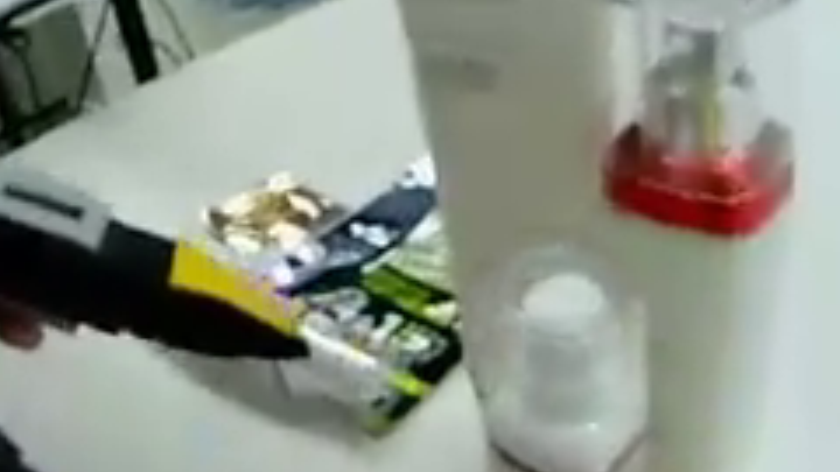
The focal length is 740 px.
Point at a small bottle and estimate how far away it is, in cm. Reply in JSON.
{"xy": [565, 400], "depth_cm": 13.4}
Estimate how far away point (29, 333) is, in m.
0.19
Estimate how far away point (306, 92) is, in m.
0.57
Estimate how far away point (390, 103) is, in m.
0.53
